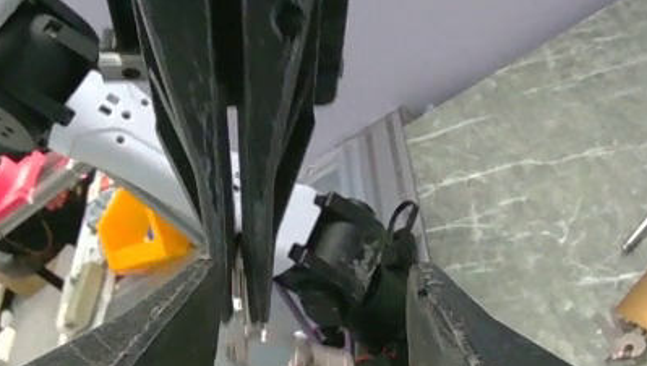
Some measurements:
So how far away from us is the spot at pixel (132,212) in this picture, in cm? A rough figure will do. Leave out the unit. 96
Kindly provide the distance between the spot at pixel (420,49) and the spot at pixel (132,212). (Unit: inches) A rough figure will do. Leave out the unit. 18
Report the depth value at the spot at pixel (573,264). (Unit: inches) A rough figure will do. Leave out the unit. 22
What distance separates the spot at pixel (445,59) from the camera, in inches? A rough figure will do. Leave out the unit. 31
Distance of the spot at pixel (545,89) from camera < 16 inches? No
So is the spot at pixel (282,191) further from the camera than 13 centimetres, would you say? Yes
